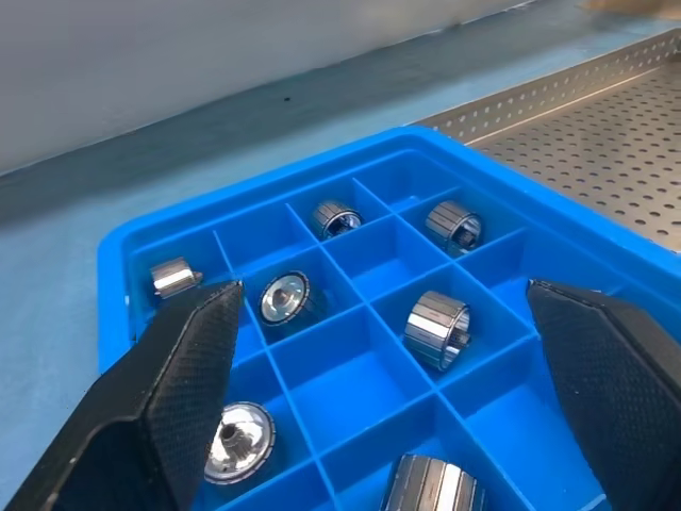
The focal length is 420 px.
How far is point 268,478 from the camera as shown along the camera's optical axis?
0.168 metres

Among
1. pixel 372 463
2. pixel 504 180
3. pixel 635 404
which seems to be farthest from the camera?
pixel 504 180

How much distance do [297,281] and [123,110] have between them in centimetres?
40.2

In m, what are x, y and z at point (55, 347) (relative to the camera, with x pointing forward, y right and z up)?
(0.252, -0.179, -0.055)

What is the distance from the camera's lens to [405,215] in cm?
25.9

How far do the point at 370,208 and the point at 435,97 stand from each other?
268 millimetres

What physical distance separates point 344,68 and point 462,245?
445 mm

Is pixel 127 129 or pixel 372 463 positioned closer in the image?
pixel 372 463

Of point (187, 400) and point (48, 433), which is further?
point (48, 433)

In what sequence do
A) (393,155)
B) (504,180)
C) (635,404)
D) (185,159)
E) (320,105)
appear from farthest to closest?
(320,105) > (185,159) > (393,155) > (504,180) > (635,404)

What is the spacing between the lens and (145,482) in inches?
2.44

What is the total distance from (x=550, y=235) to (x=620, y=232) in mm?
33

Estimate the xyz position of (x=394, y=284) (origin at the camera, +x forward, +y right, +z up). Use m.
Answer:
(0.252, 0.030, -0.016)

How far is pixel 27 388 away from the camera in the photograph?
0.231 metres

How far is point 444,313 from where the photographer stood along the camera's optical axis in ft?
0.639

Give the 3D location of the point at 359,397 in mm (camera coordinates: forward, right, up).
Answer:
(199, 7, -67)

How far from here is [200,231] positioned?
0.838 ft

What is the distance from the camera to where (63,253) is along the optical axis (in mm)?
331

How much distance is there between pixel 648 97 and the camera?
40.7 centimetres

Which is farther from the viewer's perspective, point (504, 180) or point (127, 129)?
point (127, 129)

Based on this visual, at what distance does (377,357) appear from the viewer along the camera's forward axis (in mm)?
212

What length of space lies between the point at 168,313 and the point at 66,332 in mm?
235

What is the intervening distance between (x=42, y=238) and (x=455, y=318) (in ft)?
1.169
